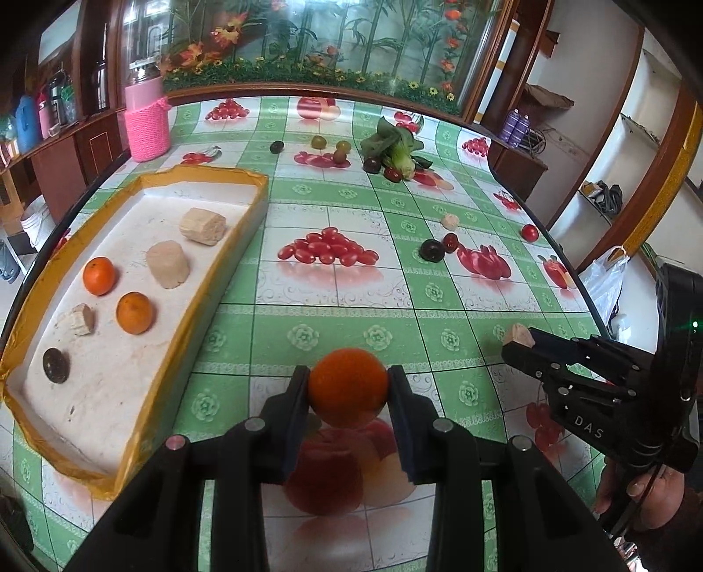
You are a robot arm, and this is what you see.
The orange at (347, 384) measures 0.03 meters across.
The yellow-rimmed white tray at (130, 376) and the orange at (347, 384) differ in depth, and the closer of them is the orange.
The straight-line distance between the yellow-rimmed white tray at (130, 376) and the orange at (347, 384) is 0.16 meters.
